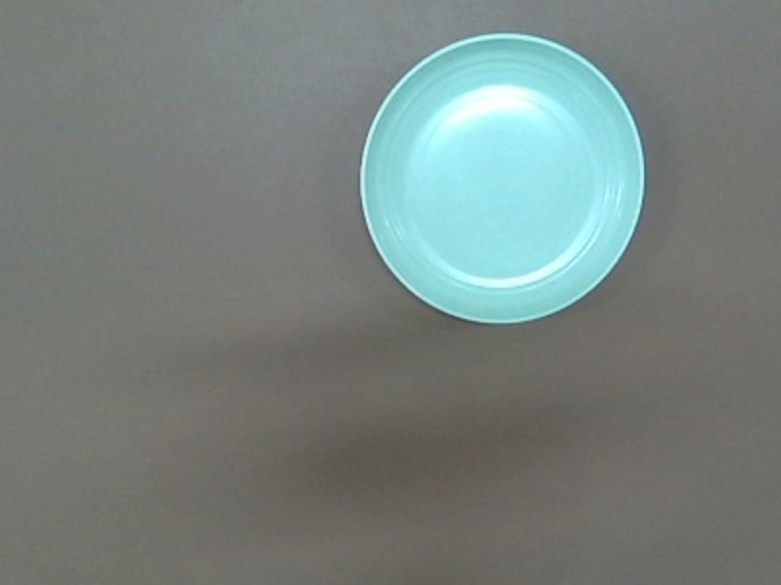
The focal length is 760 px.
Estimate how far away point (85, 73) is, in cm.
52.0
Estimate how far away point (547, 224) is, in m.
0.55
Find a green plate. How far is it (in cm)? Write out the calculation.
Location: (502, 169)
Endpoints: (504, 34), (504, 321)
Apparent size = 321 − 34 = 287 px
Actual size ≈ 19.7 cm
Depth = focal length × actual size ÷ apparent size = 760 × 19.7 ÷ 287 = 52.2 cm
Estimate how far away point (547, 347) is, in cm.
58.5
